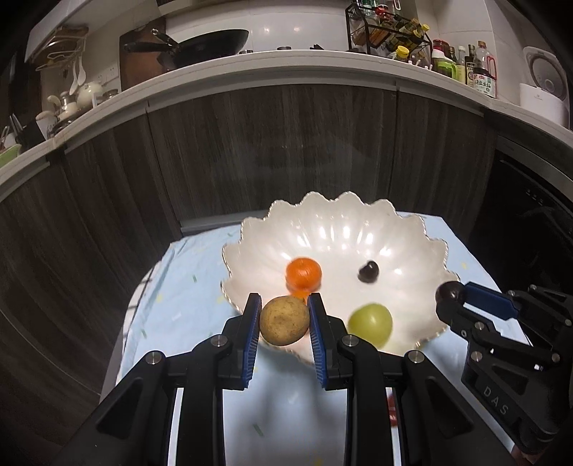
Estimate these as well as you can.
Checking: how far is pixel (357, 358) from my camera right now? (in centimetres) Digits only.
6.5
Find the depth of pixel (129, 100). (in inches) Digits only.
12.9
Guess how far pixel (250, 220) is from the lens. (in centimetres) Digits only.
31.0
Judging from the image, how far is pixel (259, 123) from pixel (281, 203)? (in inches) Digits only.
8.8
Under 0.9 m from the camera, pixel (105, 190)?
yes
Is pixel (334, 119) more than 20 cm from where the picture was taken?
yes
